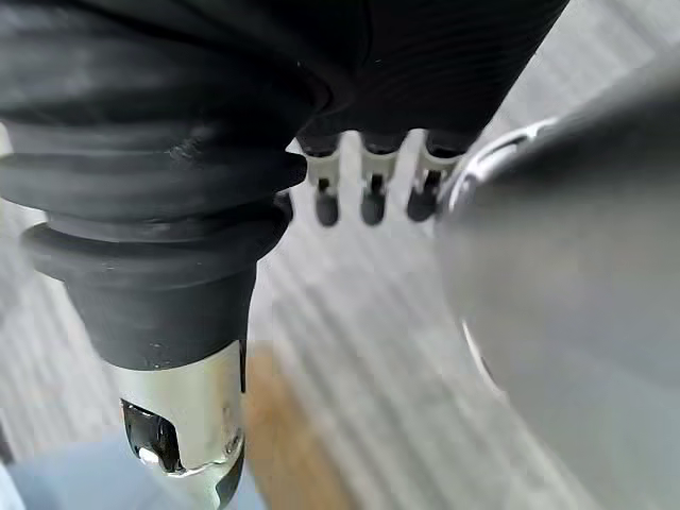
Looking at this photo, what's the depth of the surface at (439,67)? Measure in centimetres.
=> 7.4
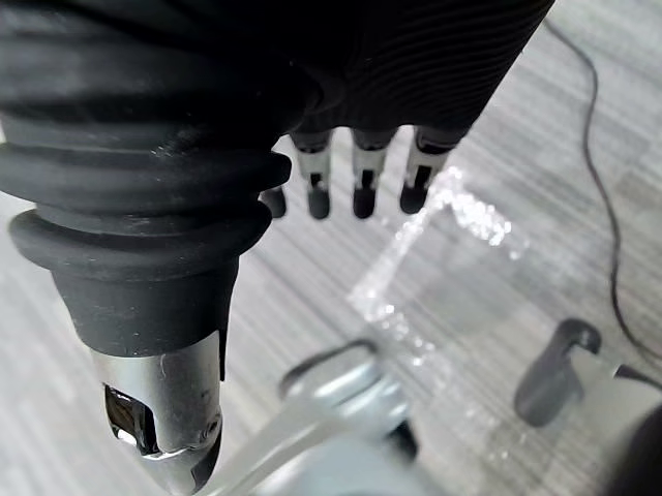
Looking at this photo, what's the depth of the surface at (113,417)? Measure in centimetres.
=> 7.8
